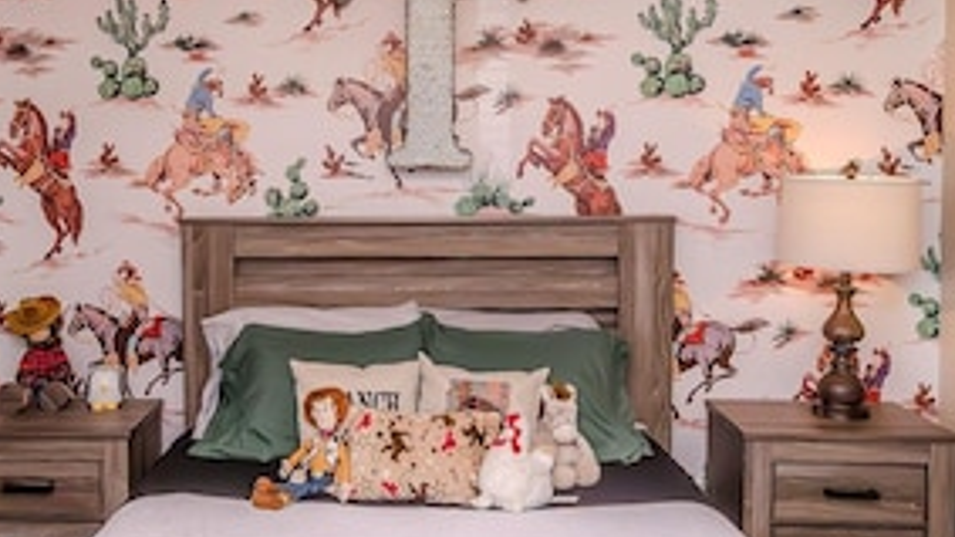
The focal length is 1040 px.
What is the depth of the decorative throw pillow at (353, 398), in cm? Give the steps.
Edges: (295, 402), (419, 400)
Physical size ≈ 33.9 cm
Size in the image = √((419 − 295)² + (402 − 400)²) = 124 px
Depth = focal length × physical size / size in the image = 1040 × 33.9 / 124 = 284.3 cm
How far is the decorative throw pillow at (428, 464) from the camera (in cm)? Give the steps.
Edges: (341, 452), (485, 456)
Physical size ≈ 35.4 cm
Size in the image = √((485 − 341)² + (456 − 452)²) = 144 px
Depth = focal length × physical size / size in the image = 1040 × 35.4 / 144 = 255.7 cm
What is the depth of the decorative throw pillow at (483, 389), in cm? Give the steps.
Edges: (419, 389), (543, 398)
Physical size ≈ 33.3 cm
Size in the image = √((543 − 419)² + (398 − 389)²) = 124 px
Depth = focal length × physical size / size in the image = 1040 × 33.3 / 124 = 279.3 cm
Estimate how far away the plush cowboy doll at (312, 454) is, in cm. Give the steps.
Edges: (344, 389), (272, 510)
Physical size ≈ 36.2 cm
Size in the image = √((344 − 272)² + (510 − 389)²) = 141 px
Depth = focal length × physical size / size in the image = 1040 × 36.2 / 141 = 267.0 cm
